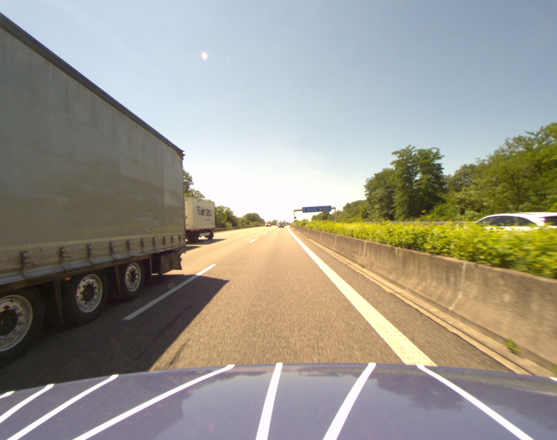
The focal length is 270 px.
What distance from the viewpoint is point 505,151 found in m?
36.9

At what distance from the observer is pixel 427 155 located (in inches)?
2102

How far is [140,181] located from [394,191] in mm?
67912

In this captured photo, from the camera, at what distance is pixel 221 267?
405 inches

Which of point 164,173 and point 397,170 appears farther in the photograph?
point 397,170

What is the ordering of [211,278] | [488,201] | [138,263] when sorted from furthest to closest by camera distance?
[488,201], [211,278], [138,263]

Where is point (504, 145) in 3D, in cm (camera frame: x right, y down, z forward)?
(3017, -993, 3678)

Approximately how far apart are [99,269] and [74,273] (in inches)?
21.5

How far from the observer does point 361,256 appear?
949cm

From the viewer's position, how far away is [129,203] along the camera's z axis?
5563 mm

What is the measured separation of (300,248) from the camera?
657 inches

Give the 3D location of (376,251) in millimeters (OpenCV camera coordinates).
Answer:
(2844, 923, 7935)

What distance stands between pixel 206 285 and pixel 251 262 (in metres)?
4.10

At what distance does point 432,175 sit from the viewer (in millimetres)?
53022

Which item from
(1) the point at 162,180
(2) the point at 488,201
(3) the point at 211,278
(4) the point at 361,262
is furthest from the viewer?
(2) the point at 488,201

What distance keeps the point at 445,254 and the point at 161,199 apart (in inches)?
256

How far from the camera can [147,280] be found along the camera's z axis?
6377 mm

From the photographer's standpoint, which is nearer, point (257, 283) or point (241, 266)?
point (257, 283)

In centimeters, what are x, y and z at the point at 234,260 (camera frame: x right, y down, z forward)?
(-197, 183, 1219)

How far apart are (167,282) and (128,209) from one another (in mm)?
3226

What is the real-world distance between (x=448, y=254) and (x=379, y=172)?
68.7 meters

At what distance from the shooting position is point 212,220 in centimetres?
2830

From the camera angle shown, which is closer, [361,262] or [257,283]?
[257,283]
